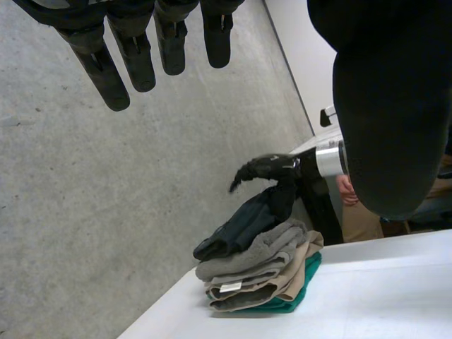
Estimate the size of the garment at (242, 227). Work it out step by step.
Physical size: about 25.6 cm
Opposite edges: (199, 259), (295, 189)
Apparent size = sqrt((295 - 199)^2 + (259 - 189)^2) = 119 px
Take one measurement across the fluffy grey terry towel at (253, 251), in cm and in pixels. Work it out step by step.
Physical size: about 25.5 cm
Opposite edges: (199, 278), (305, 226)
Apparent size = sqrt((305 - 199)^2 + (278 - 226)^2) = 118 px
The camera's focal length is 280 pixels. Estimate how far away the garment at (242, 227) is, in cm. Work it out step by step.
Distance = focal length * physical size / apparent size = 280 * 25.6 / 119 = 60.2 cm
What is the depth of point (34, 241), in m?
0.60
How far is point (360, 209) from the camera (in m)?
1.21
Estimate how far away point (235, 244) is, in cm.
54.6
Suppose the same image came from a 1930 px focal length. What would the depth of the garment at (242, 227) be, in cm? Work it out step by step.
Distance = focal length * physical size / apparent size = 1930 * 25.6 / 119 = 415.2 cm
